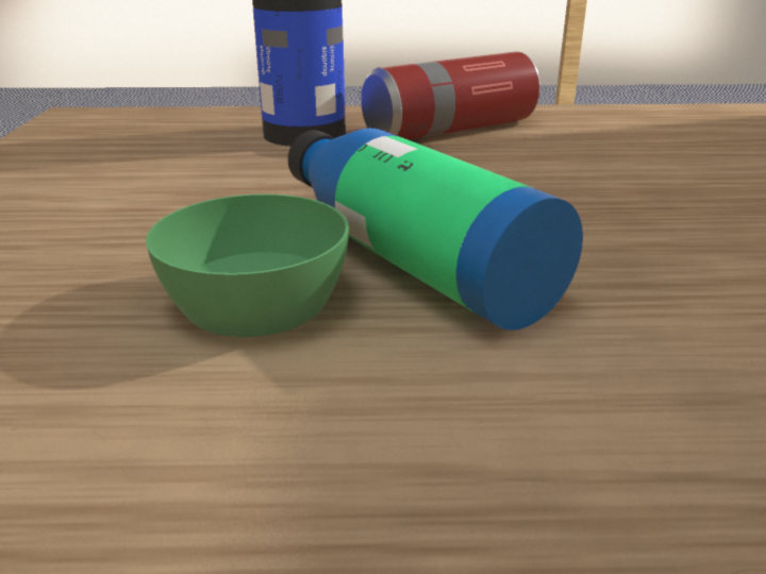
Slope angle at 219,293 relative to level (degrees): 80°
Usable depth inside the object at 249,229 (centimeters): 2.6 cm
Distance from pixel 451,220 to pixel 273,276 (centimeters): 7.1 cm
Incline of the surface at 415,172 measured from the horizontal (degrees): 29°
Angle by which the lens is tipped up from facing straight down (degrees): 62°
